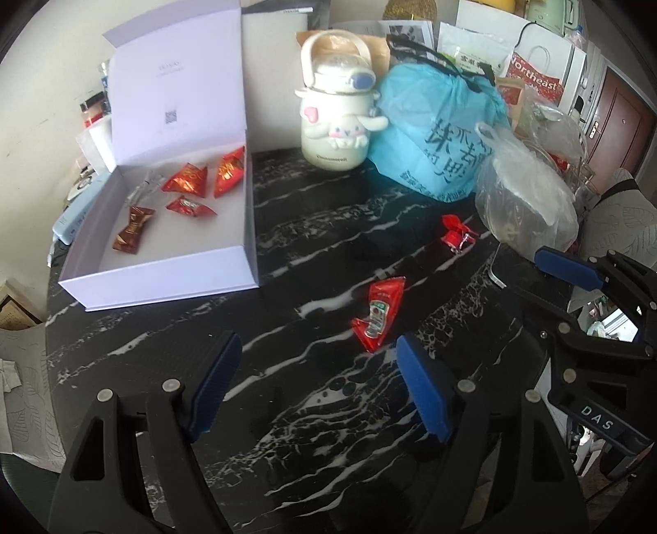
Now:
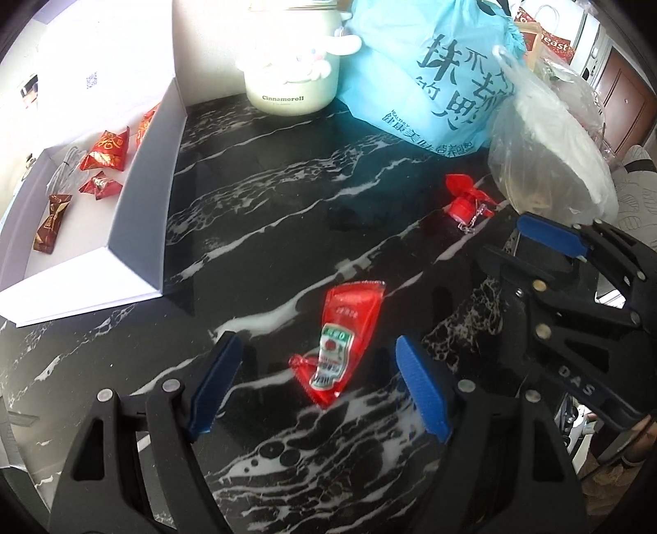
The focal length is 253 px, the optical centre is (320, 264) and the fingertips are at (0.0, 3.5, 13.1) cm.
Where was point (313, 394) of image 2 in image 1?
[365, 342]
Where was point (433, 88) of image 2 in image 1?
[434, 156]
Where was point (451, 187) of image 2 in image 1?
[446, 224]
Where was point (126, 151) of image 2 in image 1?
[206, 182]
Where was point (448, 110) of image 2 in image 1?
[444, 171]
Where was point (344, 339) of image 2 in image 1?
[383, 308]
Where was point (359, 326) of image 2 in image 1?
[391, 302]
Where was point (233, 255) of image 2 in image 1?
[308, 263]
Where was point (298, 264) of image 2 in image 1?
[351, 270]
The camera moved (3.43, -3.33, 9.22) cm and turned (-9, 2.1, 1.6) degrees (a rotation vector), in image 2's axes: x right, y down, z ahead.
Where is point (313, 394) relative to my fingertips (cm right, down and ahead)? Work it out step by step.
Match in image 1: (365, 342)
Lens distortion: small
Corrected for the turn = (365, 342) rotated by (9, -2.1, -1.6) degrees = (356, 299)
Parallax in y = 299 - 394 = -95 px
Pixels from centre = 299 - 264 = 35 px
Depth = (focal length * move down - pixels from centre * move ahead) / parallax = (253 * (-3.33) - 35 * 9.22) / (-95) = (-842.49 - 322.7) / (-95) = -1165.19 / (-95) = 12.3 cm
Right of the camera: about -0.3 cm
Down from the camera: about 7.0 cm
From the fingertips = (right, down, depth) - fingertips = (-0.3, 7.0, 12.3) - (0.0, 3.5, 13.1) = (-0.3, 3.5, -0.8) cm
Between the fingers? no
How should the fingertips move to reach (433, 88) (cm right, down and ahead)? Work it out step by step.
Match in image 1: (434, 156)
Lens distortion: too large to triangulate
Estimated depth: about 14.3 cm
Right of the camera: about 8.6 cm
Down from the camera: about -13.3 cm
From the fingertips = (right, down, depth) - fingertips = (8.6, -13.3, 14.3) - (0.0, 3.5, 13.1) = (8.6, -16.8, 1.2) cm
Between the fingers? no
